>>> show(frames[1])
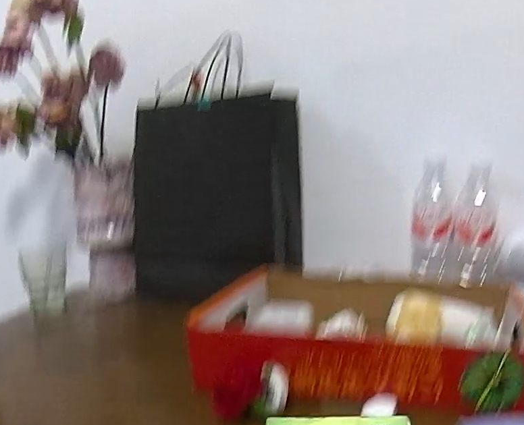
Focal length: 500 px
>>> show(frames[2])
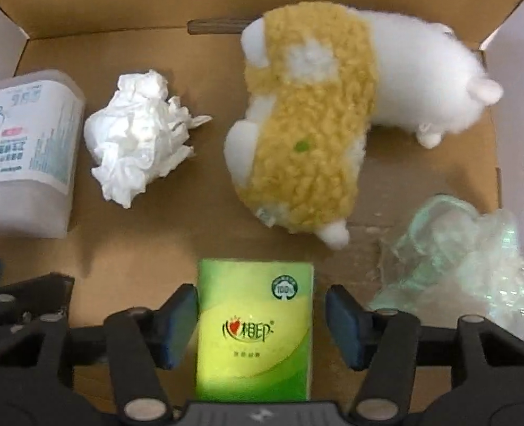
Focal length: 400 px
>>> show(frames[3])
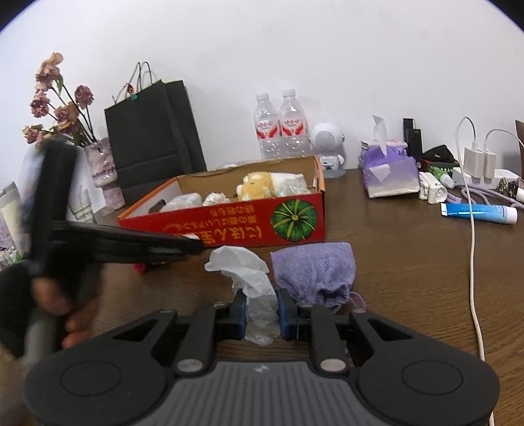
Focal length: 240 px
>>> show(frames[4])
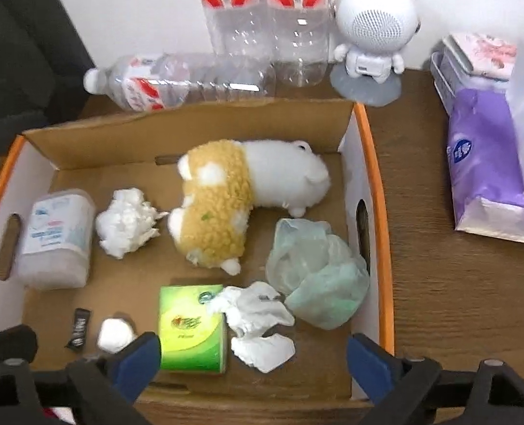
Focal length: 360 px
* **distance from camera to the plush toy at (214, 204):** 10 in.
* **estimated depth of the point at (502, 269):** 11 in.
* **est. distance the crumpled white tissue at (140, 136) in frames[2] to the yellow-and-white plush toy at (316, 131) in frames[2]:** 3 in.
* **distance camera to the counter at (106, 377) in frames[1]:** 21 in.
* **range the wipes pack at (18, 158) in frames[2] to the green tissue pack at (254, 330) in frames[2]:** 5 in.
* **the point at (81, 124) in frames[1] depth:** 31 in.
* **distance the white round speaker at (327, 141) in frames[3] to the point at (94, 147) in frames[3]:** 27 in.
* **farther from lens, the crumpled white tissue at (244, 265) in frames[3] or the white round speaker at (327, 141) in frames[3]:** The white round speaker.
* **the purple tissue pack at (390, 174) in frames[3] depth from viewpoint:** 14 in.
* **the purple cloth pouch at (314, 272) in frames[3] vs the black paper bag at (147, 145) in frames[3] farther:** The black paper bag.
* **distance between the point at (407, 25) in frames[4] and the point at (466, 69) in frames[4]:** 3 in.
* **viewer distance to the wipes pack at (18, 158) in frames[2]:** 6 in.
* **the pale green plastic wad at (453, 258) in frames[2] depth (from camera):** 5 in.
